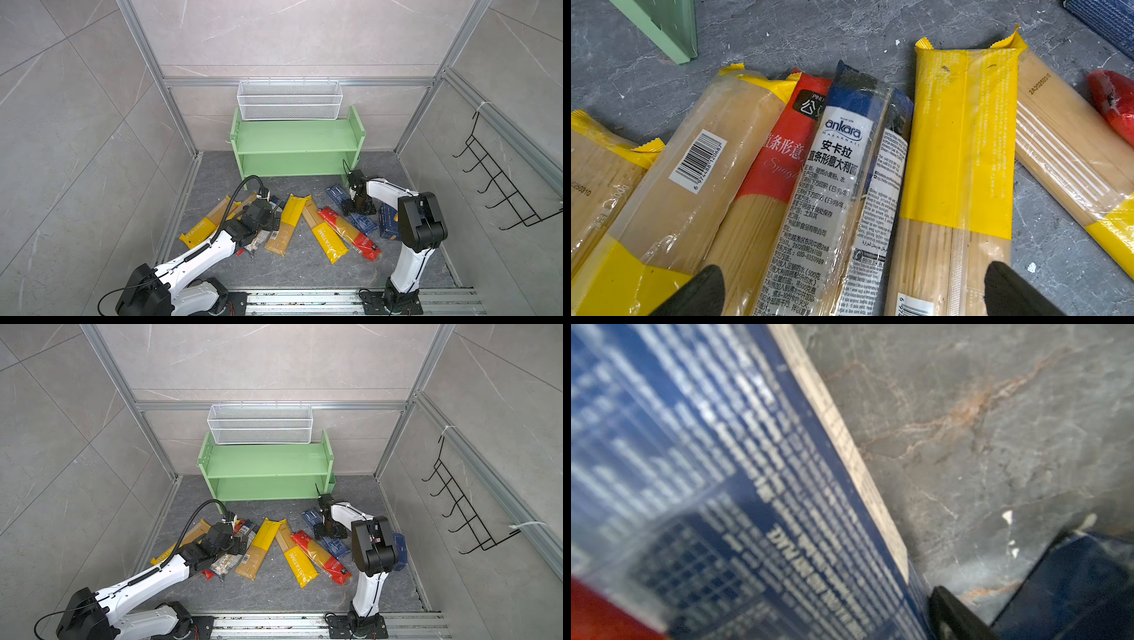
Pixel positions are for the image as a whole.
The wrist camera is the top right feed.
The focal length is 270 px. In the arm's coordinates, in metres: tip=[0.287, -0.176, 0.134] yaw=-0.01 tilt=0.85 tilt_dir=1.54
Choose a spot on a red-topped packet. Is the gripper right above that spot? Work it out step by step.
Red-topped packet: at (781, 159)
Spot straight below the gripper: (849, 266)
Offset right in the image ≈ -0.052 m
Offset up in the image ≈ 0.068 m
Image right, in the arm's axes = (cos(yaw), sin(yaw)) = (cos(-0.01), sin(-0.01)) = (1.000, -0.010)
Image up, in the arm's axes = (-sin(yaw), cos(yaw)) = (0.010, 1.000)
Move = offset right × image right + offset up × image up = -0.052 × (1.000, -0.010) + 0.068 × (0.010, 1.000) = (-0.051, 0.069) m
Goal = tip + move = (0.287, -0.176) + (-0.051, 0.069) = (0.236, -0.107) m
Distance to move = √((-0.051)² + 0.069²) = 0.086 m
Lined up (within 0.02 m)? 0.086 ≥ 0.02, so no
